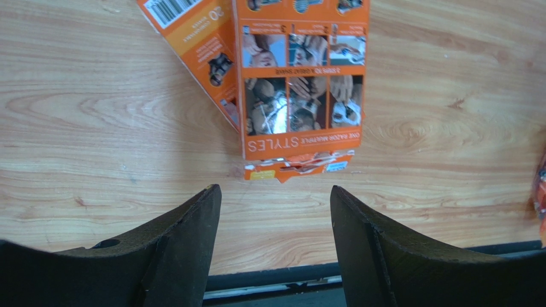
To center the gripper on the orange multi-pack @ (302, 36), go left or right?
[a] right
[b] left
a
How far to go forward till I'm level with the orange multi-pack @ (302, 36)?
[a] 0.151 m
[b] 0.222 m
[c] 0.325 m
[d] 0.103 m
d
